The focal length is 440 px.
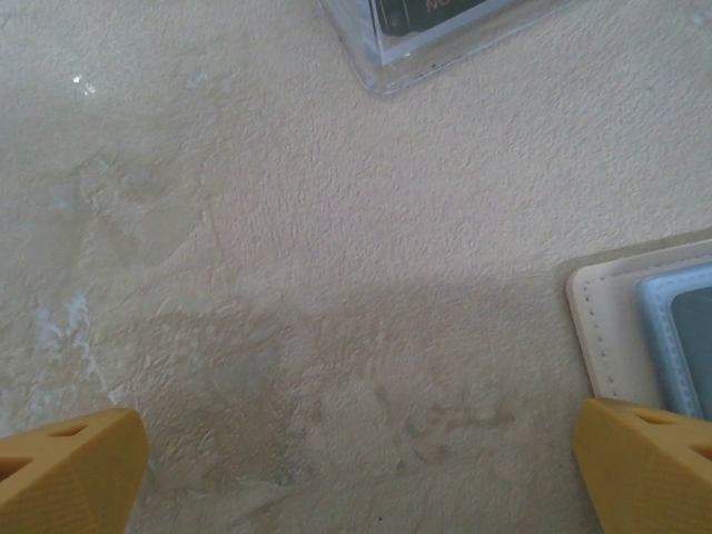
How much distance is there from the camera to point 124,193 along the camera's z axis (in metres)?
0.106

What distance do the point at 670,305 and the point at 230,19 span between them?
0.402 ft

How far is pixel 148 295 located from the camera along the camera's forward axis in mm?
103

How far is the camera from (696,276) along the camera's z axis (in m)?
0.092

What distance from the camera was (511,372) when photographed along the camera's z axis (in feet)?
0.319

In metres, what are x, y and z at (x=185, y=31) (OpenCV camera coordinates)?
(-0.042, -0.059, 0.109)

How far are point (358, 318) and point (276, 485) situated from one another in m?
0.042

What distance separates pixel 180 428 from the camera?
0.329 feet

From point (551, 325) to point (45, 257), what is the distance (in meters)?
0.122

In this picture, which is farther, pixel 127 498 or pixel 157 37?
pixel 157 37

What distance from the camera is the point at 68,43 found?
0.110m

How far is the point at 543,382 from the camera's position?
0.317 feet

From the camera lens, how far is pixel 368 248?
0.101 m

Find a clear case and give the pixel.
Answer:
(445, 45)

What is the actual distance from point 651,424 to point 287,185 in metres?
0.088

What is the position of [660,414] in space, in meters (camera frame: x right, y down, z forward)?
(0.058, 0.028, 0.080)
